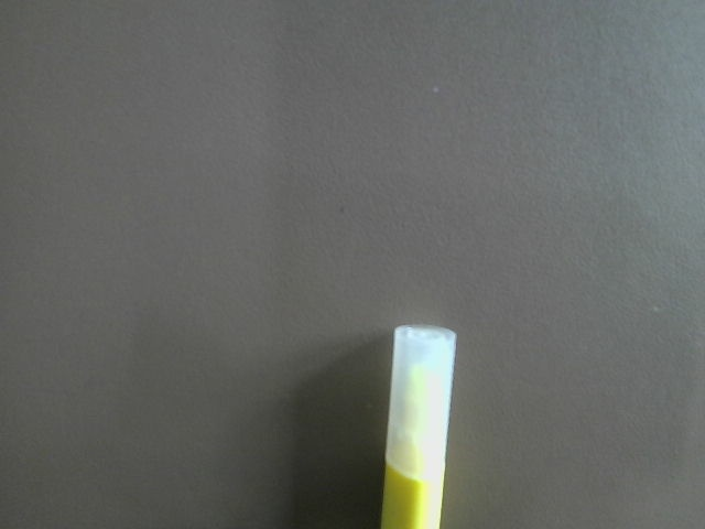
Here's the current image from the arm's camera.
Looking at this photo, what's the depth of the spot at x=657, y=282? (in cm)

About 13.7 centimetres.

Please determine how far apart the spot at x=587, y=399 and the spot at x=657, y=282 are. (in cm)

About 3.7 centimetres.

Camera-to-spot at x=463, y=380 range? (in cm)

About 13.8 centimetres.

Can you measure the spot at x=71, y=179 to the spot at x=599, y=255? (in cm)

About 13.7 centimetres.

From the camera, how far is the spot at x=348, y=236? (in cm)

About 13.2 centimetres.

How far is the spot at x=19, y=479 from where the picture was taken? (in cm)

About 13.7 centimetres.

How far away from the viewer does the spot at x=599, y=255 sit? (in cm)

About 13.5 centimetres.

